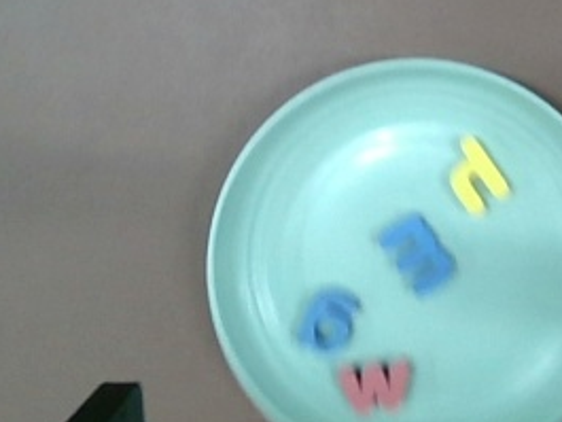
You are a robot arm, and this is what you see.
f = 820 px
Prompt: What's the depth to the surface at (39, 79)? Tell me briefly.
Response: It's 44.1cm away.

Prompt: The surface at (384, 251) is how far from the surface at (147, 344)? Tell me briefly.
Response: That's roughly 13.3cm.

Prompt: What's the camera depth reading for the surface at (71, 249)? Tell me briefly.
Response: Maybe 45.2cm.

Prompt: Any idea how far the surface at (39, 79) is from the surface at (194, 420)? Tell me briefly.
Response: Best guess: 19.2cm.

Prompt: What distance separates the surface at (194, 420) from the camera? Tell me briefly.
Response: I'd estimate 45.2cm.

Prompt: Estimate how far from the lens the surface at (147, 344) is. Tell me briefly.
Response: Roughly 45.1cm.

